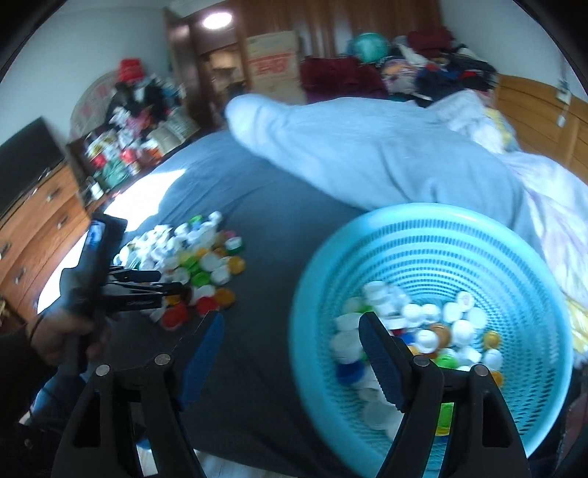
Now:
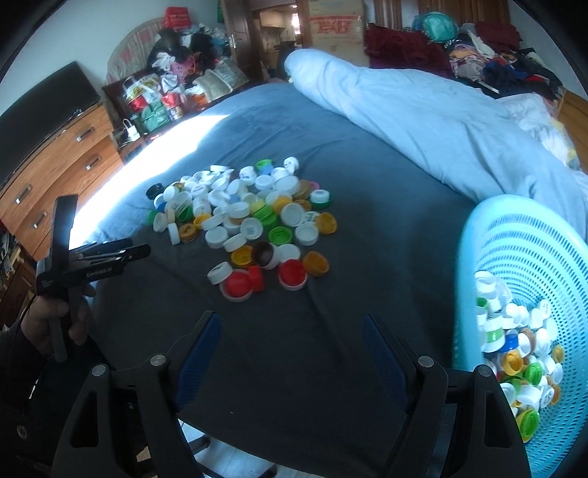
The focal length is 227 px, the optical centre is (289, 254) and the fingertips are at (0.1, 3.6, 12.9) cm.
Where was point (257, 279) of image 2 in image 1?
[183, 314]
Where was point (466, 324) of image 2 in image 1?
[297, 330]
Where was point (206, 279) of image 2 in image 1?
[151, 317]
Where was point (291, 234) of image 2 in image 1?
[208, 277]
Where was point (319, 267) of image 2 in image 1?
[227, 300]
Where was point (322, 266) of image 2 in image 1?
[229, 298]
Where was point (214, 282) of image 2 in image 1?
[156, 319]
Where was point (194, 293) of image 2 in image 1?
[144, 329]
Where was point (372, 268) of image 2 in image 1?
[271, 295]
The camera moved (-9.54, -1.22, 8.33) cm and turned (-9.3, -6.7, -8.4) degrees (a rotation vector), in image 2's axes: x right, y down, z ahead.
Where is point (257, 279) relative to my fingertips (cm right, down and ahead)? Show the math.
In image 1: (183, 314)
Lens distortion: too large to triangulate
Estimated depth ≈ 24.7 cm
Right of the camera = (x - centre x) * depth / focal length = (257 - 289) * 24.7 / 227 = -3.5 cm
Down from the camera = (y - centre y) * depth / focal length = (279 - 254) * 24.7 / 227 = 2.7 cm
From the fingertips = (right, down, depth) - fingertips = (-3.5, 2.7, 24.7) - (0.1, 3.6, 12.9) = (-3.6, -0.9, 11.8) cm
Between the fingers? no
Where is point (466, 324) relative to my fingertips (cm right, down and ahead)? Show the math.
In image 1: (297, 330)
Lens distortion: too large to triangulate
Estimated depth ≈ 11.0 cm
Right of the camera ≈ 11.7 cm
Down from the camera ≈ 4.6 cm
From the fingertips = (right, down, depth) - fingertips = (11.7, 4.6, 11.0) - (0.1, 3.6, 12.9) = (11.6, 1.0, -1.9) cm
Between the fingers? no
